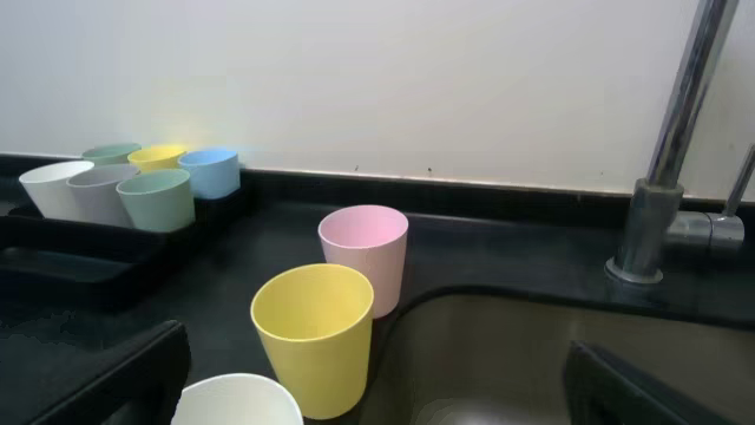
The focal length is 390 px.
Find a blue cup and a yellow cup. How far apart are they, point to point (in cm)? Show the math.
Blue cup: pixel (210, 164), depth: about 50.2 cm
Yellow cup: pixel (313, 302), depth: about 29.2 cm
Difference in the image plane: about 21.5 cm
Depth difference = 50.2 - 29.2 = 21.0 cm
Distance = sqrt(difference in the image plane^2 + depth difference^2) = sqrt(21.5^2 + 21.0^2) = 30.1 cm
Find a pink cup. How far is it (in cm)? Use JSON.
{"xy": [362, 230], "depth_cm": 37.9}
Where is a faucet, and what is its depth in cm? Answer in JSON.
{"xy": [658, 224], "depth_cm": 36.5}
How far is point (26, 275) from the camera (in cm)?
38.0
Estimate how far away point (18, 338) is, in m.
0.348
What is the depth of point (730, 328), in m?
0.331
